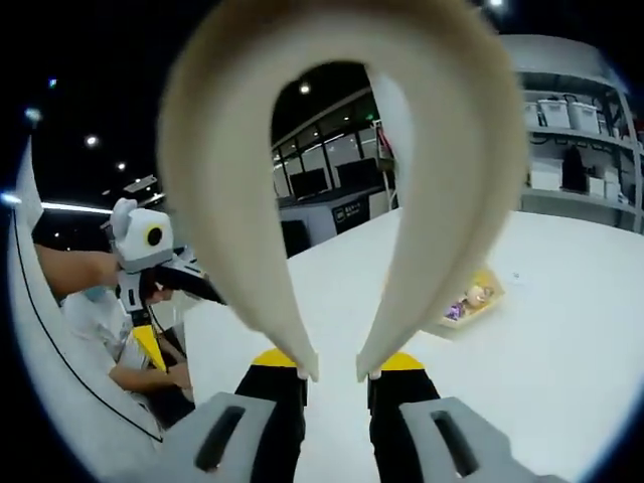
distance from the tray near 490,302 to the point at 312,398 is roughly 0.31 meters
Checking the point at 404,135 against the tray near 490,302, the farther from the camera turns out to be the point at 404,135.
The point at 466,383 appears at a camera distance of 0.19 meters.
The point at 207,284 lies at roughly 0.23 meters from the camera.
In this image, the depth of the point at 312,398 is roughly 0.23 meters.
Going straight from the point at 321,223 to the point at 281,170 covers 3.12 meters.
